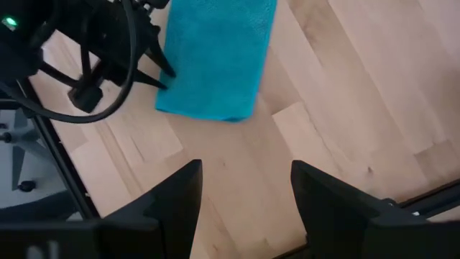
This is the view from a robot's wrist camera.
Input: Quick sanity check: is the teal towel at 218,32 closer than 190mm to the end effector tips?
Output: No
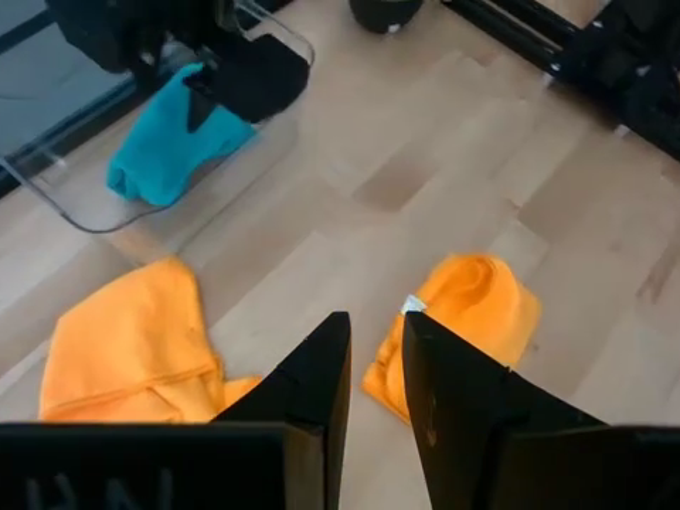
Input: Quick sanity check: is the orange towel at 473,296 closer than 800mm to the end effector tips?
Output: Yes
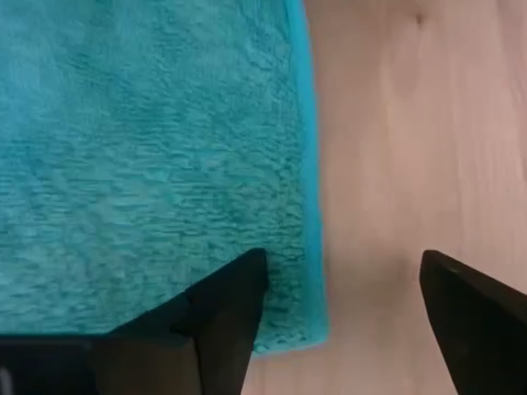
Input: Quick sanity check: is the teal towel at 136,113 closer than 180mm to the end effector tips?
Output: Yes
